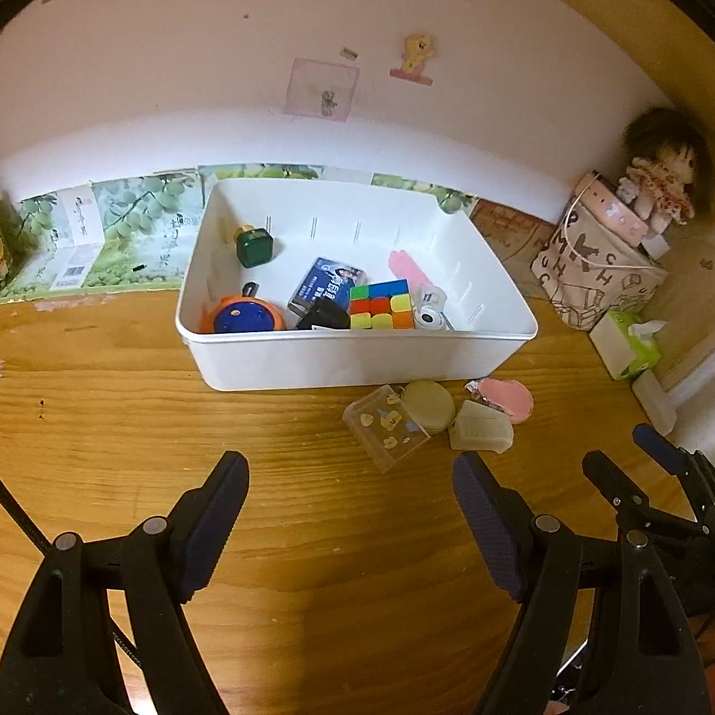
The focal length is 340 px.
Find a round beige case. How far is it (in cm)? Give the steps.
Position in the image: (427, 406)
Edges: (409, 384), (449, 425)
Size in the image = √((449 - 409)² + (425 - 384)²) = 57 px
True size ≈ 5.3 cm
Depth = focal length · true size / size in the image = 340 · 5.3 / 57 = 31.6 cm
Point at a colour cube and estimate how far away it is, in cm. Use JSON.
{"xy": [380, 304], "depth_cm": 28.9}
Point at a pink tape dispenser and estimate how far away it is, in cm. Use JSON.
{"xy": [509, 397], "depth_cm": 32.0}
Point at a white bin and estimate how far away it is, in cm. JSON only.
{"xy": [346, 358], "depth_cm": 25.9}
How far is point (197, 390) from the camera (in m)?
0.275
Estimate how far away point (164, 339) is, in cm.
29.8
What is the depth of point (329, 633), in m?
0.187
